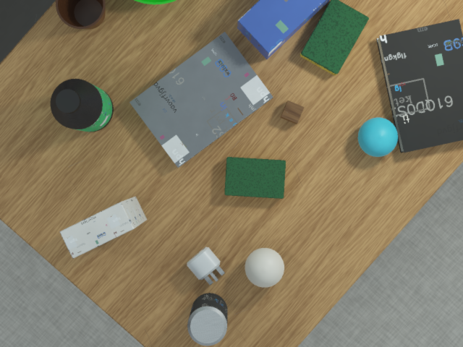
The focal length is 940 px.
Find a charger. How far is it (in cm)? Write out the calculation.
Position in the image: (205, 265)
Edge pixels: (196, 254), (217, 280)
Size in pixels = sqrt((217 - 196)^2 + (280 - 254)^2) = 33 px
Real size: about 4.9 cm
Depth = focal length * real size / size in pixels = 940 * 4.9 / 33 = 139.6 cm
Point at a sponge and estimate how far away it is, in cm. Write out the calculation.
Position in the image: (255, 177)
Edge pixels: (226, 176), (284, 179)
Size in pixels = sqrt((284 - 226)^2 + (179 - 176)^2) = 58 px
Real size: about 8.4 cm
Depth = focal length * real size / size in pixels = 940 * 8.4 / 58 = 136.1 cm
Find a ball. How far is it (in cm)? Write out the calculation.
Position in the image: (377, 136)
Edge pixels: (358, 136), (397, 136)
Size in pixels = 397 - 358 = 39 px
Real size: about 5.5 cm
Depth = focal length * real size / size in pixels = 940 * 5.5 / 39 = 132.6 cm
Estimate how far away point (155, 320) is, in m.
1.379
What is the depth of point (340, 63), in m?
1.345
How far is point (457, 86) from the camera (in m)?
1.345
